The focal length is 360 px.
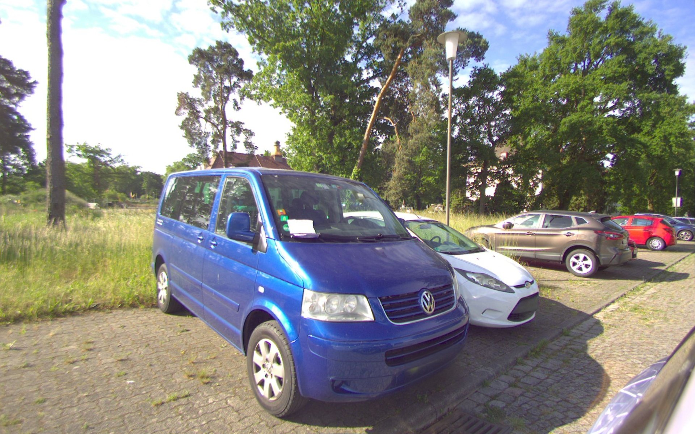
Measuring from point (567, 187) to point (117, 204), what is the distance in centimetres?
4485

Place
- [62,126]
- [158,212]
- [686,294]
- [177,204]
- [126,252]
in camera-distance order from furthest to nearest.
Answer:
1. [62,126]
2. [686,294]
3. [126,252]
4. [158,212]
5. [177,204]

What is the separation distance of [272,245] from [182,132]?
156 feet

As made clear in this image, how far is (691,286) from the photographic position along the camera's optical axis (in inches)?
303

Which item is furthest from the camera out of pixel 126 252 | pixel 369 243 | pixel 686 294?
pixel 686 294

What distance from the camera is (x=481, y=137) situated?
119ft

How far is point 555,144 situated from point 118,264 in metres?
50.2

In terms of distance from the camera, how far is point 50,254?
6.58 m

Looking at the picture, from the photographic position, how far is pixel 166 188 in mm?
5307

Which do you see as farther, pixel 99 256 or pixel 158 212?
pixel 99 256

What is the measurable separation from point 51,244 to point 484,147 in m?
36.3

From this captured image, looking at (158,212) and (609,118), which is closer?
(158,212)

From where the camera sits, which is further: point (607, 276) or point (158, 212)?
point (607, 276)

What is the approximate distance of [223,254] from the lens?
3.41m

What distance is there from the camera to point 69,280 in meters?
5.95

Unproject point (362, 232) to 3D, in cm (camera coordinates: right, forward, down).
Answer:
(18, 325, 17)

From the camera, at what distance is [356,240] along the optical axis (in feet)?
9.53

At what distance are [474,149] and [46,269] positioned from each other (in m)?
37.3

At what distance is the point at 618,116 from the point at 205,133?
50315 mm

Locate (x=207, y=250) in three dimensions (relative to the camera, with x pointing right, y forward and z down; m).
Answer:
(-1.43, 3.78, 0.39)

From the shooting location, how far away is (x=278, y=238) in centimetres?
284

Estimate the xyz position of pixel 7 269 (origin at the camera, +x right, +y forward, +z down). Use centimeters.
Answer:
(-502, 539, 82)

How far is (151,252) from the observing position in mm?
5745
